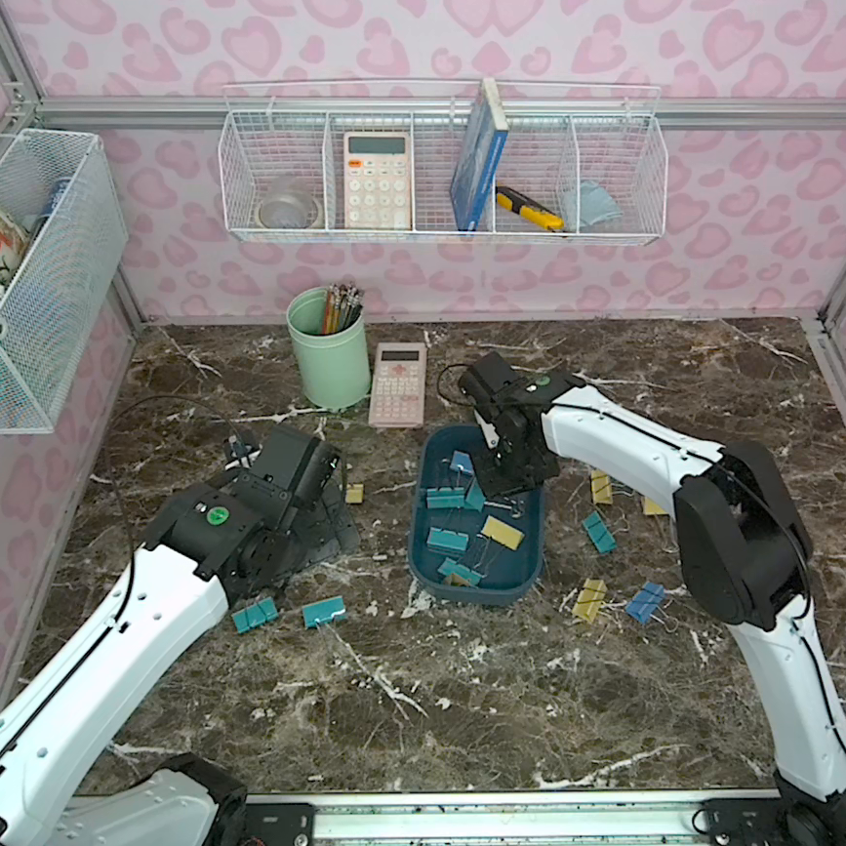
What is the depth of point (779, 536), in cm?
59.7
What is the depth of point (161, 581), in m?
0.490
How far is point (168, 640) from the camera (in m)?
0.475
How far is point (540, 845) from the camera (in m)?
0.762
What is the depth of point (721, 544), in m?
0.567
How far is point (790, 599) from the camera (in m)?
0.603
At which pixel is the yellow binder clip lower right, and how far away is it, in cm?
(593, 590), 91.4 cm
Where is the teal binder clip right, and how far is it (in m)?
(604, 539), 0.959 m
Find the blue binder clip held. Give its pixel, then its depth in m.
(641, 605), 0.897 m
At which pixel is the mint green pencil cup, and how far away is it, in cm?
(332, 369), 109.7 cm
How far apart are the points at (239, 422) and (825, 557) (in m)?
0.839
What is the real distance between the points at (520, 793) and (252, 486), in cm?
46.9
